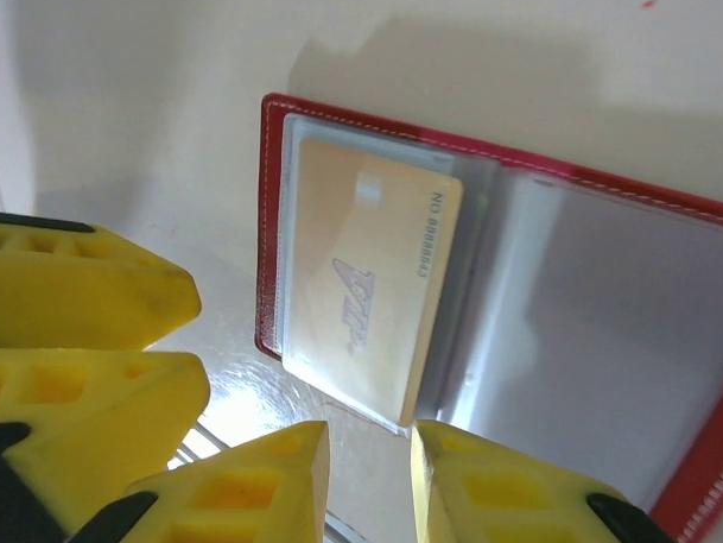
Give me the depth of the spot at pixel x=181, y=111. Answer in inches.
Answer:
7.5 in
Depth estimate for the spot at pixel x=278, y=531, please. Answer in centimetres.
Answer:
5.5 cm
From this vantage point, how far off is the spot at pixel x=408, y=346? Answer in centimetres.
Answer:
14.2 cm
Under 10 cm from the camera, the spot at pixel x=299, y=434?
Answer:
yes
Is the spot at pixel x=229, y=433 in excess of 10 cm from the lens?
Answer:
yes
